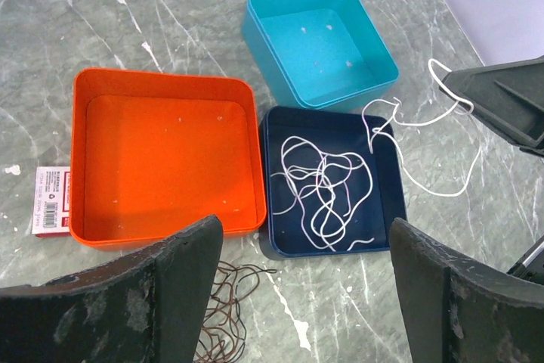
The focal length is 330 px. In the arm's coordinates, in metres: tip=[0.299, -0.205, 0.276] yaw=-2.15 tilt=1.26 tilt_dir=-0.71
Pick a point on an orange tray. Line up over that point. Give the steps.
Orange tray: pixel (166, 164)
Going straight down, the gripper lands at: (229, 269)
Gap right in the picture ≈ -0.086 m
Gap up in the picture ≈ 0.117 m
Picture right, in the arm's axes = (cos(yaw), sin(yaw)) = (cos(-2.15), sin(-2.15)) = (-0.547, -0.837)
Picture up, in the arm's axes = (-sin(yaw), cos(yaw)) = (0.837, -0.547)
Move = gap right × picture right + gap up × picture up = -0.086 × (-0.547, -0.837) + 0.117 × (0.837, -0.547) = (0.145, 0.008) m
New position = tip + move = (0.299, -0.205) + (0.145, 0.008) = (0.444, -0.197) m
Distance to move = √(0.145² + 0.008²) = 0.145 m
Lined up already (within 0.02 m)? 0.145 ≥ 0.02, so no
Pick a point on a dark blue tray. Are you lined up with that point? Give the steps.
Dark blue tray: pixel (335, 130)
Going straight down, the gripper lands at: (229, 269)
Gap right in the picture ≈ 0.132 m
Gap up in the picture ≈ 0.205 m
Picture right, in the arm's axes = (cos(yaw), sin(yaw)) = (cos(-2.15), sin(-2.15)) = (-0.547, -0.837)
Picture up, in the arm's axes = (-sin(yaw), cos(yaw)) = (0.837, -0.547)
Move = gap right × picture right + gap up × picture up = 0.132 × (-0.547, -0.837) + 0.205 × (0.837, -0.547) = (0.099, -0.223) m
New position = tip + move = (0.299, -0.205) + (0.099, -0.223) = (0.398, -0.428) m
Distance to move = √(0.099² + (-0.223)²) = 0.244 m
Lined up (within 0.02 m)? 0.244 ≥ 0.02, so no
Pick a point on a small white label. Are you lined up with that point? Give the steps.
Small white label: pixel (51, 218)
Going straight down, the gripper lands at: (229, 269)
Gap right in the picture ≈ -0.180 m
Gap up in the picture ≈ 0.039 m
Picture right, in the arm's axes = (cos(yaw), sin(yaw)) = (cos(-2.15), sin(-2.15)) = (-0.547, -0.837)
Picture up, in the arm's axes = (-sin(yaw), cos(yaw)) = (0.837, -0.547)
Move = gap right × picture right + gap up × picture up = -0.180 × (-0.547, -0.837) + 0.039 × (0.837, -0.547) = (0.131, 0.129) m
New position = tip + move = (0.299, -0.205) + (0.131, 0.129) = (0.430, -0.076) m
Distance to move = √(0.131² + 0.129²) = 0.184 m
Lined up (within 0.02 m)? 0.184 ≥ 0.02, so no
